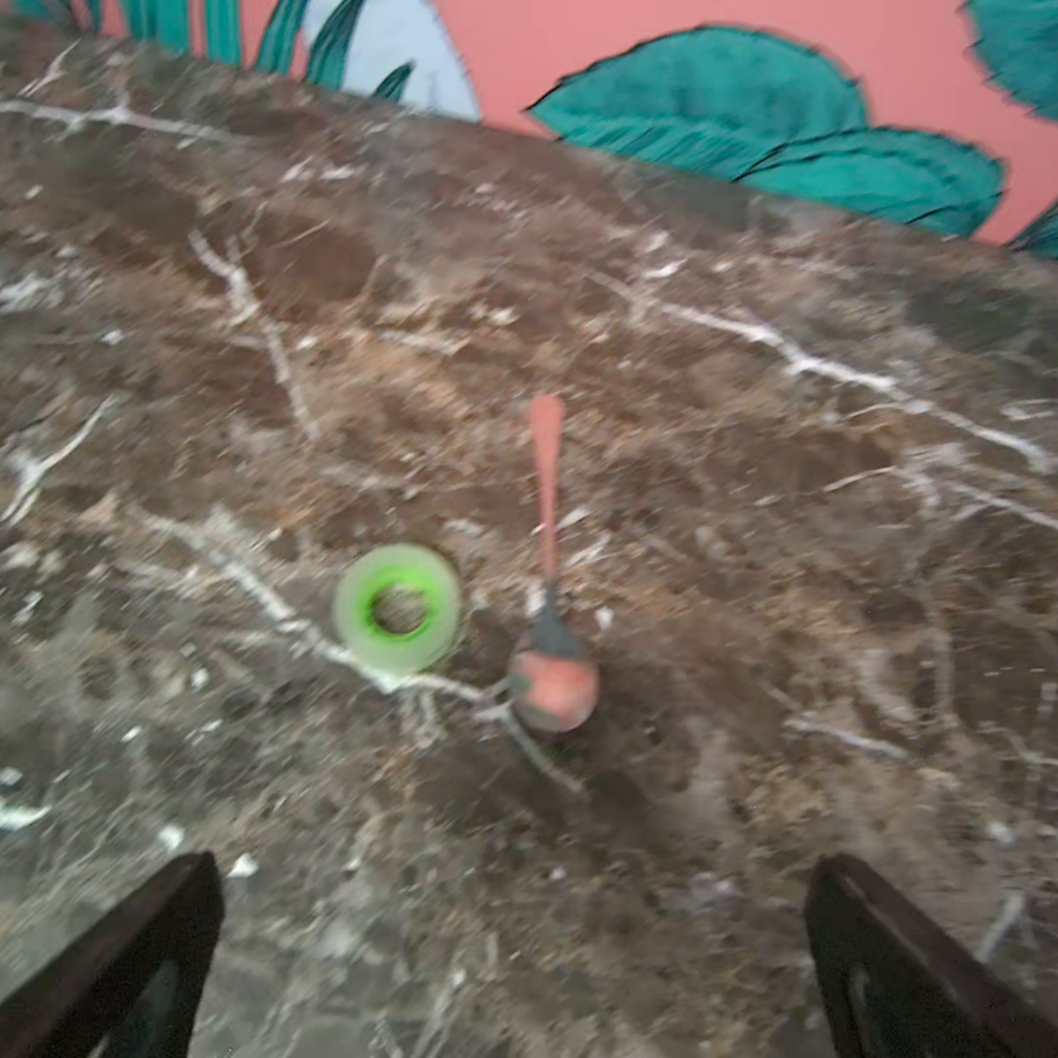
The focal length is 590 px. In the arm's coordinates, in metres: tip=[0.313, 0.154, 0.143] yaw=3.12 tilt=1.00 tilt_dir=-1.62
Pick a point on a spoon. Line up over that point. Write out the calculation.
Spoon: at (555, 674)
Where the gripper would land: (491, 908)
Gap right in the picture ≈ 0.023 m
Gap up in the picture ≈ 0.074 m
Picture right, in the arm's axes = (cos(yaw), sin(yaw)) = (cos(3.12), sin(3.12)) = (-1.000, 0.022)
Picture up, in the arm's axes = (-sin(yaw), cos(yaw)) = (-0.022, -1.000)
Move = gap right * picture right + gap up * picture up = 0.023 * (-1.000, 0.022) + 0.074 * (-0.022, -1.000) = (-0.025, -0.073) m
Target = tip + move = (0.313, 0.154) + (-0.025, -0.073) = (0.288, 0.081) m
Length of the move = sqrt((-0.025)^2 + (-0.073)^2) = 0.077 m
Lined up already (within 0.02 m)? 0.077 >= 0.02, so no
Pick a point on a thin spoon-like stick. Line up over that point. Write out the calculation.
Thin spoon-like stick: at (548, 406)
Where the gripper would land: (491, 908)
Gap right in the picture ≈ 0.027 m
Gap up in the picture ≈ 0.213 m
Picture right, in the arm's axes = (cos(yaw), sin(yaw)) = (cos(3.12), sin(3.12)) = (-1.000, 0.022)
Picture up, in the arm's axes = (-sin(yaw), cos(yaw)) = (-0.022, -1.000)
Move = gap right * picture right + gap up * picture up = 0.027 * (-1.000, 0.022) + 0.213 * (-0.022, -1.000) = (-0.032, -0.212) m
Target = tip + move = (0.313, 0.154) + (-0.032, -0.212) = (0.281, -0.058) m
Length of the move = sqrt((-0.032)^2 + (-0.212)^2) = 0.214 m
Lined up already (within 0.02 m)? 0.214 >= 0.02, so no
